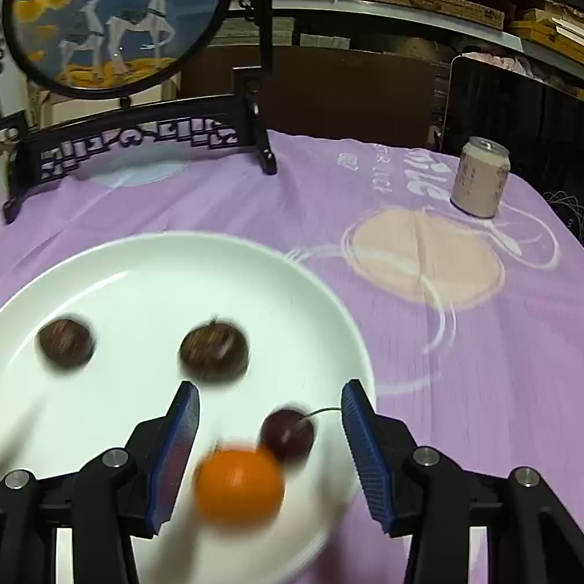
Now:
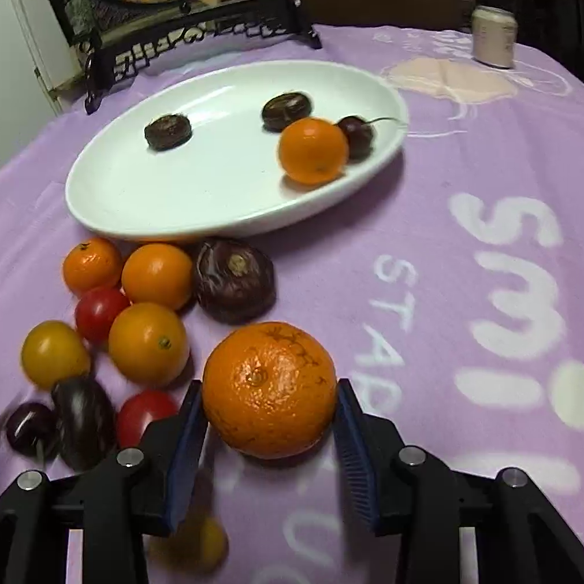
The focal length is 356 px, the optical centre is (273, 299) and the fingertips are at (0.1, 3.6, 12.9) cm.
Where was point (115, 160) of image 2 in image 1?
[5, 371]
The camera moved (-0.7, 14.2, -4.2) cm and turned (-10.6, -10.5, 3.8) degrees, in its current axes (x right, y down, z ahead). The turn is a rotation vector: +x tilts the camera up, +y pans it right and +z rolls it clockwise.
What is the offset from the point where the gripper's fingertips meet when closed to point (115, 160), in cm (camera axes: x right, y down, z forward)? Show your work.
In image 1: (5, 371)
Lens distortion: too large to triangulate
Depth ≈ 27.0 cm
Right of the camera ≈ -13.7 cm
Down from the camera ≈ -12.0 cm
Offset = (right, down, depth) − fingertips = (-13.7, -12.0, 27.0) − (0.1, 3.6, 12.9) = (-13.8, -15.6, 14.1) cm
Would closing now pinch that exact spot? no
